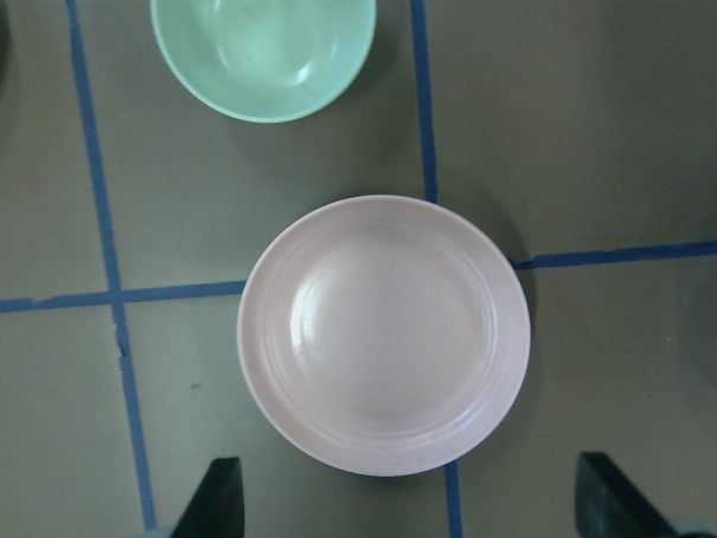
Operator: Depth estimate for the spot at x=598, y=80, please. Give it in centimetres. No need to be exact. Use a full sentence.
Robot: As far as I can tell, the spot at x=598, y=80 is 40 cm from the camera.
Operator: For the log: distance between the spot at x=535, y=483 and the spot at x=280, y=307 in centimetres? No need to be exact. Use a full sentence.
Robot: Measured point to point, the spot at x=535, y=483 and the spot at x=280, y=307 are 26 cm apart.
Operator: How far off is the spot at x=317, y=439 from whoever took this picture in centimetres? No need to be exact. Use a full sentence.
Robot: The spot at x=317, y=439 lies at roughly 41 cm from the camera.
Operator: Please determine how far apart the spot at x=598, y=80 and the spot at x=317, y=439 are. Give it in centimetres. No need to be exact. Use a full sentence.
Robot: The spot at x=317, y=439 lies at a distance from the spot at x=598, y=80 of about 34 cm.
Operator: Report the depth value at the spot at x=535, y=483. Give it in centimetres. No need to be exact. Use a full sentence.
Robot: Seen from the camera, the spot at x=535, y=483 lies at a depth of 45 cm.
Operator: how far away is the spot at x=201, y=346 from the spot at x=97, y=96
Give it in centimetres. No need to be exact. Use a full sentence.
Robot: Measured in 3D, the distance from the spot at x=97, y=96 to the spot at x=201, y=346 is 21 cm.
